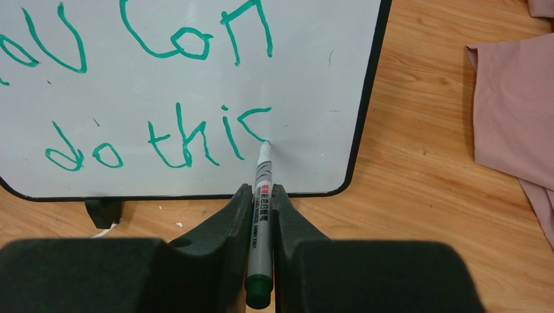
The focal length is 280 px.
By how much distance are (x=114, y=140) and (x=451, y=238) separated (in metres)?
0.30

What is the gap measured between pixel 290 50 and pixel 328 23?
25mm

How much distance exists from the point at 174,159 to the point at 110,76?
0.243 feet

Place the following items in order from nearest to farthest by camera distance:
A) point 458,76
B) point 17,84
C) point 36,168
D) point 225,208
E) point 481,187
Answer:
point 225,208, point 17,84, point 36,168, point 481,187, point 458,76

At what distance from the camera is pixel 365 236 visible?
261mm

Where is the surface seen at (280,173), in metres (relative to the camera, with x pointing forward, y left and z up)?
(0.228, -0.005, -0.015)

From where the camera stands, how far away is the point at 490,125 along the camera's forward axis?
276 millimetres

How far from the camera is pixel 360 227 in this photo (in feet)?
0.86

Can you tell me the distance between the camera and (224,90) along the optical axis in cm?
18.0

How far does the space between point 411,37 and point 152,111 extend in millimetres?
295

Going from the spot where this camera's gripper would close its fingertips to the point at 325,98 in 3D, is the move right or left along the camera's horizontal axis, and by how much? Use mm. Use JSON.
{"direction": "right", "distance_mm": 38}

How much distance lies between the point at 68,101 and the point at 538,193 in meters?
0.40

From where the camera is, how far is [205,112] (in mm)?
191

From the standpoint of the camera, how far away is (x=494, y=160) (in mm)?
270

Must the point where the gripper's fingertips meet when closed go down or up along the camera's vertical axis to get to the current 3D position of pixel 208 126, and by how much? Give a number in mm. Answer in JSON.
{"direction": "up", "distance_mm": 40}

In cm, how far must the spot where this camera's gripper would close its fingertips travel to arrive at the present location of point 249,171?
8.1

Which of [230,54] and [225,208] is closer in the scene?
[225,208]

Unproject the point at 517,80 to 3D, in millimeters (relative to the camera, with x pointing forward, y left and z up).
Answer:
(297, -258, 80)

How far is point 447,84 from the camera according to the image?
304mm

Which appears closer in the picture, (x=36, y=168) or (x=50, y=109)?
(x=50, y=109)

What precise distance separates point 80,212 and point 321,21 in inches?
11.02

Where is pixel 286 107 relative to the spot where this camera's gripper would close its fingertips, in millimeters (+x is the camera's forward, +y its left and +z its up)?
(38, -14, 51)

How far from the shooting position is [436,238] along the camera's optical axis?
258 mm

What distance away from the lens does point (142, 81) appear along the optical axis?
177mm

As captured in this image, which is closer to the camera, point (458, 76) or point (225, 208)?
point (225, 208)

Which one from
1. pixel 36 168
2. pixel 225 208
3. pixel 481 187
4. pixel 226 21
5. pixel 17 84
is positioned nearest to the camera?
pixel 225 208

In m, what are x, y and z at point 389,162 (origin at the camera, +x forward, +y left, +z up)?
(0.281, -0.115, -0.007)
